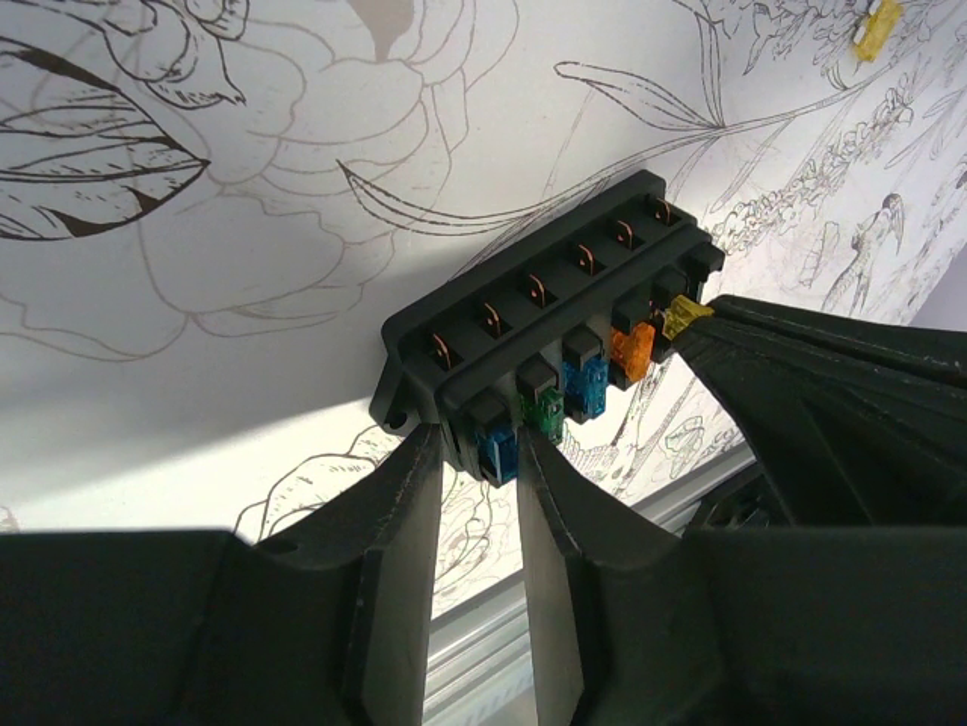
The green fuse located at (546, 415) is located 0.022 m from the end effector's fingertips.
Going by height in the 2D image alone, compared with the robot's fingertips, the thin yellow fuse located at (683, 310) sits higher.
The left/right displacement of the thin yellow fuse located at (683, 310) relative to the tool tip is 0.061 m to the right.
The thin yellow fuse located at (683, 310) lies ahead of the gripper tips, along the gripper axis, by 0.034 m.
